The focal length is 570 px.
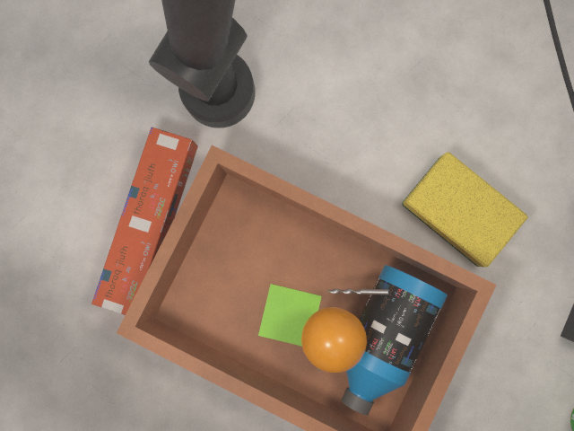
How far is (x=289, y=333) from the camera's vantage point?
604 mm

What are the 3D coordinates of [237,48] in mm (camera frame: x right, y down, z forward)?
(-43, -144, 494)

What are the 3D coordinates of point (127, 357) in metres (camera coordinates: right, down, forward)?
(-0.170, 0.152, 0.613)

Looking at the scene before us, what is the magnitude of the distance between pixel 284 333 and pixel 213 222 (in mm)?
141

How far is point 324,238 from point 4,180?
1.171 ft

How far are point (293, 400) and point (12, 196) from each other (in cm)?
37.5

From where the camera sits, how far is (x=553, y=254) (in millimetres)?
611

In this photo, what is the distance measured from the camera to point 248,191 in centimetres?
61.9

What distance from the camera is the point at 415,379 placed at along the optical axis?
0.591m

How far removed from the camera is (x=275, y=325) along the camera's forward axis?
605 millimetres

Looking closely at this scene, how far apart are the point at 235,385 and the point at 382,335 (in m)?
0.146

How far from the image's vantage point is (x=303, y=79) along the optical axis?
2.066 feet

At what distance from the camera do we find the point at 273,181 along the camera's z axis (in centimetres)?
54.7

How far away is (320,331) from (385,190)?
0.609 ft

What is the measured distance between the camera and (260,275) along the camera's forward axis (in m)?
0.613

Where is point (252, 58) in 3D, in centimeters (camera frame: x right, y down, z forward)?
(-3.8, -17.3, 63.3)

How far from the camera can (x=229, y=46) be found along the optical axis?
48.2 cm

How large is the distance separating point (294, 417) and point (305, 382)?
2.94 inches
